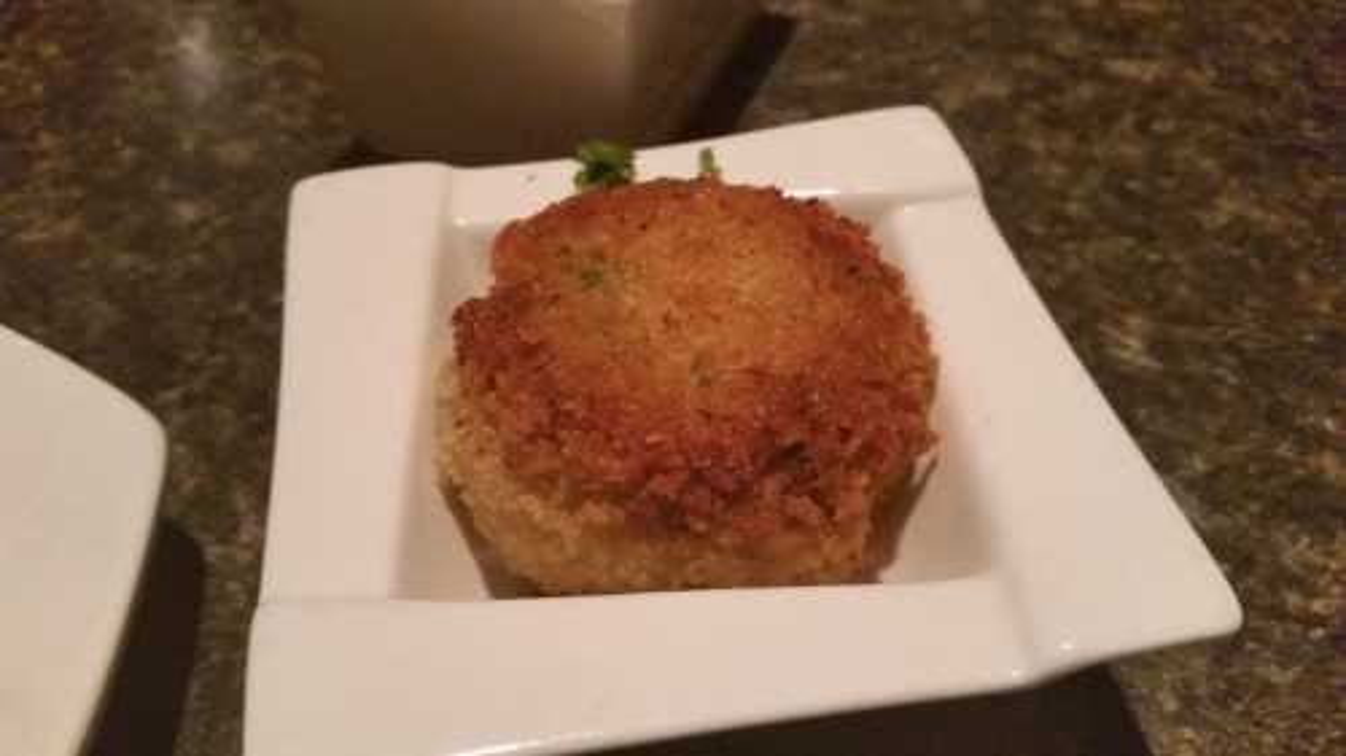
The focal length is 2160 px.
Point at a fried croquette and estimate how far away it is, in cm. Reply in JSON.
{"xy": [682, 394], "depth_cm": 29.2}
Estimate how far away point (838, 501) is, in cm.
28.9
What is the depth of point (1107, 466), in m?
0.29
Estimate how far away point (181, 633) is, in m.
0.34
